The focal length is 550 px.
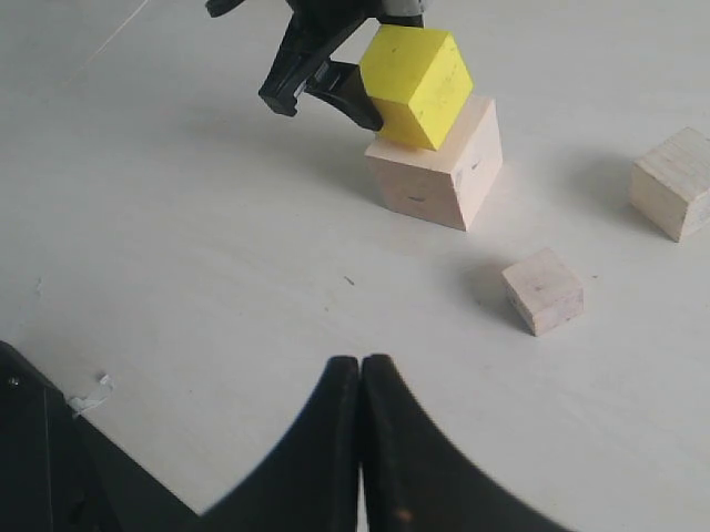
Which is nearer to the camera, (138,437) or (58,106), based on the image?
(138,437)

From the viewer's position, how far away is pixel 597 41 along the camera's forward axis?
54.0cm

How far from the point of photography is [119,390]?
0.509m

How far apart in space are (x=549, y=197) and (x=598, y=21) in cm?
22.1

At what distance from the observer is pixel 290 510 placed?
2.53 inches

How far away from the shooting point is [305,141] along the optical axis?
1.994 ft

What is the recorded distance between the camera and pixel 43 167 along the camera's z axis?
755mm

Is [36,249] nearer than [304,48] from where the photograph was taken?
No

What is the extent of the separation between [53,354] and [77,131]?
0.357m

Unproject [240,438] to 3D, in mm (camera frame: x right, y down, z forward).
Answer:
(-91, 156, 443)

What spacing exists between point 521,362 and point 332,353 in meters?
0.151

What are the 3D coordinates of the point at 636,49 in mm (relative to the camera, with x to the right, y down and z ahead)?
(266, -184, 519)

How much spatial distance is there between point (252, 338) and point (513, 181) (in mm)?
271

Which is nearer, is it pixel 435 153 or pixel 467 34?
pixel 435 153

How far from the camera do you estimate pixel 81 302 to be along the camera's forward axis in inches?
23.22

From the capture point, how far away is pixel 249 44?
29.66 inches

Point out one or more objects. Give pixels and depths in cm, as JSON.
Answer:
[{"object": "small cube", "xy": [544, 290], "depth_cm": 37.8}]

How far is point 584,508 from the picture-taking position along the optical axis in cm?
34.0
